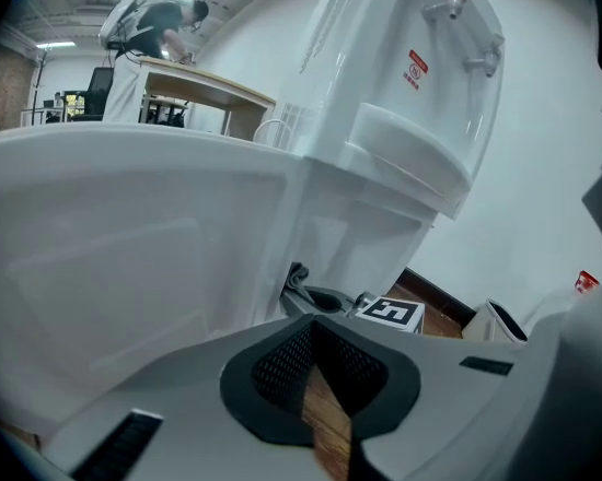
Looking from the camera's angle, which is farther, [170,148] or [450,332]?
[450,332]

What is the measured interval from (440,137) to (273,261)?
0.262 meters

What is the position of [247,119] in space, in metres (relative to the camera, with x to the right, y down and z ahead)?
(-0.468, -1.013, 1.180)

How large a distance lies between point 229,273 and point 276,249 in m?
0.052

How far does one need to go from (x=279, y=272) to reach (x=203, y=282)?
8.5 cm

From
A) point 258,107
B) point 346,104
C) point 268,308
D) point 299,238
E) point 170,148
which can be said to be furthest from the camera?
point 258,107

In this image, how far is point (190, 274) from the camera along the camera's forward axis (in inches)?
5.15

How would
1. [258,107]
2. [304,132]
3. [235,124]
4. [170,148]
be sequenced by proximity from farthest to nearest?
[235,124] → [258,107] → [304,132] → [170,148]

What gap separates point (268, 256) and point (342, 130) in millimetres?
125

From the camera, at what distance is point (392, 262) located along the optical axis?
1.004 feet

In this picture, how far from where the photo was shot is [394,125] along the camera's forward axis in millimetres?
93

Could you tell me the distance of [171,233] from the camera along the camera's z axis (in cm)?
10.0

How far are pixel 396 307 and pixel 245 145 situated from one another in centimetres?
20.8

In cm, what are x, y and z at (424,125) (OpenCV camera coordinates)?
(14.1, -13.4, 13.6)

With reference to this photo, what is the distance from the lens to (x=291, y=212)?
148mm

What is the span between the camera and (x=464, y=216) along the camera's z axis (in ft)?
1.660

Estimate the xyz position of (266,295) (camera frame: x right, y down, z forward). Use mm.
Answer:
(-44, 69, 203)

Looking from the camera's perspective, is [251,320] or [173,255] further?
[251,320]

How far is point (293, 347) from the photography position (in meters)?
0.083

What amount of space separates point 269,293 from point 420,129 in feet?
0.756

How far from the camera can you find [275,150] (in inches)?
3.70

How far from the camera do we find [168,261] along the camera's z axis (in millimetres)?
108

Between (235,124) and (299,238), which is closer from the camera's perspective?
(299,238)
